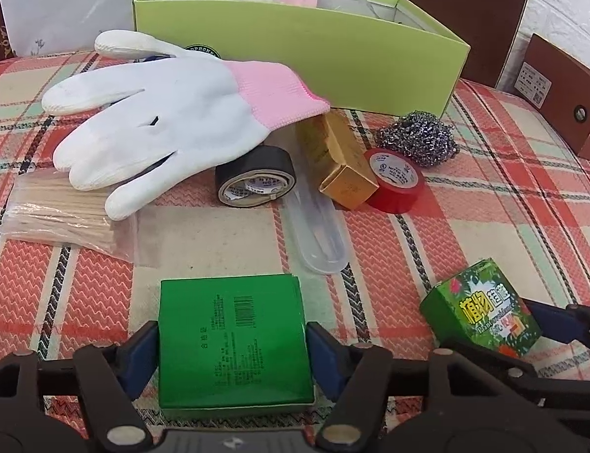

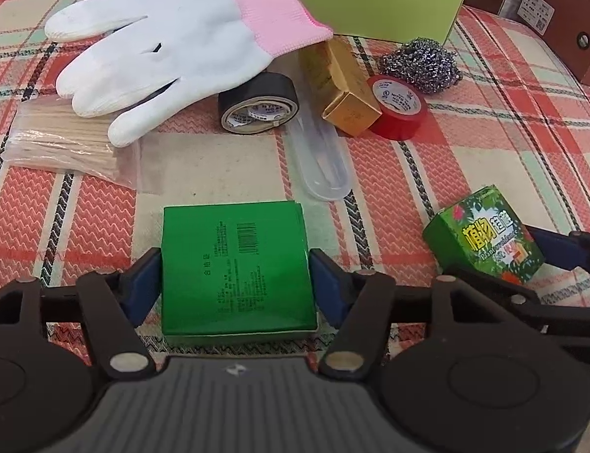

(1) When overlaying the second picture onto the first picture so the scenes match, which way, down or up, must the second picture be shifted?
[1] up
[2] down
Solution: 2
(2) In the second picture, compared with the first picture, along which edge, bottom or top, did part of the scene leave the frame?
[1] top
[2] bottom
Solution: 1
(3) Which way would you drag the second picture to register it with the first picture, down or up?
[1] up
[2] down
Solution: 2
